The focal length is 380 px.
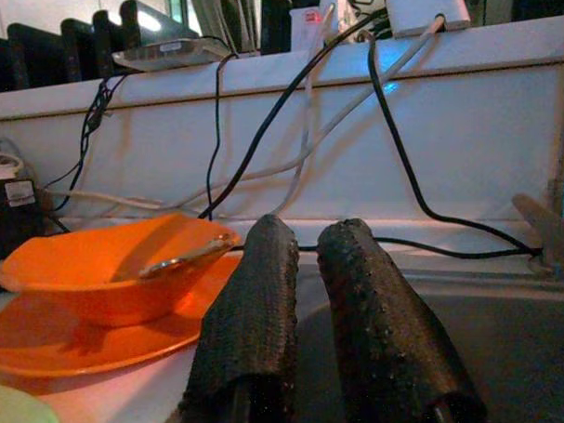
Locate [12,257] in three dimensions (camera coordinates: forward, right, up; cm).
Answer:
(31.3, -22.7, -3.8)

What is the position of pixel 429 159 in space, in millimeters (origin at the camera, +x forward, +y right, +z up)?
(393, 158, 56)

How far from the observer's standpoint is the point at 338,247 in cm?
8.6

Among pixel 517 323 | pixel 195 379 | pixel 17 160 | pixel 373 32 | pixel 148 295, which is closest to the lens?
pixel 195 379

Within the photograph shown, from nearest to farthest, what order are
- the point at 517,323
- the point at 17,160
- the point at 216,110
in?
the point at 517,323, the point at 216,110, the point at 17,160

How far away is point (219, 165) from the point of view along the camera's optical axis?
466mm

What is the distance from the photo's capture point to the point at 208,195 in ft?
1.54

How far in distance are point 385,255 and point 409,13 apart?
34.8cm

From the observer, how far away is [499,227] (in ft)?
1.26

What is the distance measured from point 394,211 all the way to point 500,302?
0.467ft

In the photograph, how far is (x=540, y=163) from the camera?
0.36 meters

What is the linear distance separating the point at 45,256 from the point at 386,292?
1.173ft

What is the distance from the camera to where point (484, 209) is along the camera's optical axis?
1.280ft

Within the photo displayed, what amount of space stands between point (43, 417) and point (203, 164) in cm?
32.6

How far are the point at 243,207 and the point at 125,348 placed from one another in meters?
0.24

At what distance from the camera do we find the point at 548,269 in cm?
34.6

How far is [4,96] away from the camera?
558mm

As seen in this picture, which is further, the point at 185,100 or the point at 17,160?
the point at 17,160

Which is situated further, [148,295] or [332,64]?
[332,64]

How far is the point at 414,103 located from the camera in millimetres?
385

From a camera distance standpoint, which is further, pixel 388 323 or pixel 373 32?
pixel 373 32

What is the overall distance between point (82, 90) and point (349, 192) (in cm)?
39.2

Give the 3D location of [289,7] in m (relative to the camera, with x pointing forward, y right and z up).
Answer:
(0.463, 0.010, 0.258)
